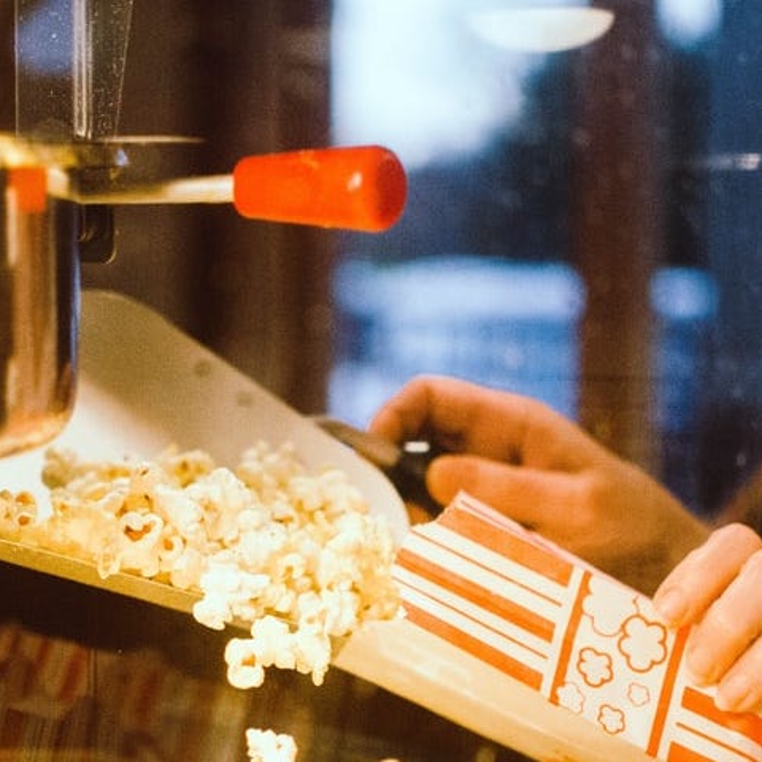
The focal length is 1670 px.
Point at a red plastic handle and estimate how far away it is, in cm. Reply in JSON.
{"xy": [323, 188], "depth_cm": 77.7}
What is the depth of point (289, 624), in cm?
83.1
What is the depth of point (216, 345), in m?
1.01
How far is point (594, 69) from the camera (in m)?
1.05
